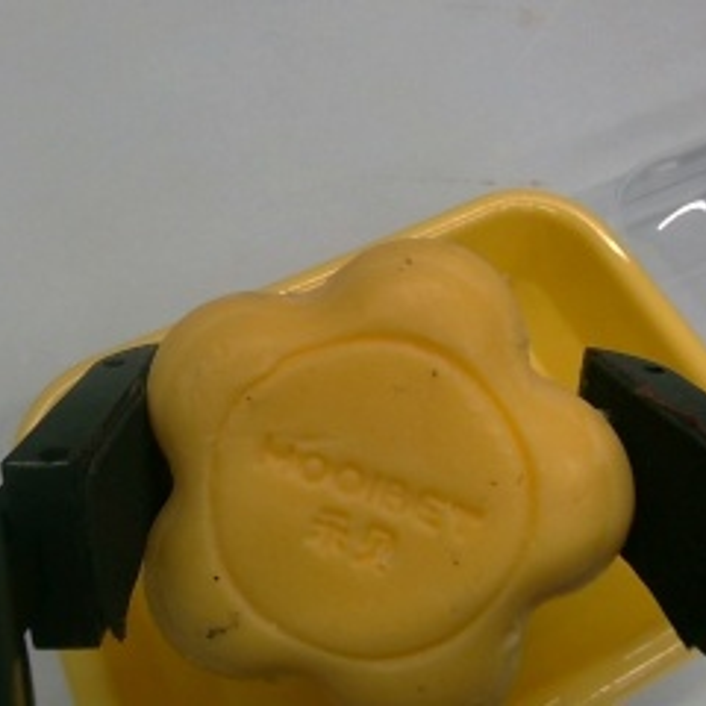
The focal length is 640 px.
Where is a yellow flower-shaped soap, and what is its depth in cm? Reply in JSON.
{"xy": [401, 498], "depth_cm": 6.9}
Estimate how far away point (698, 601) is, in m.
0.071
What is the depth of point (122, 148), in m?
0.188
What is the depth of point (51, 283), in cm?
16.9
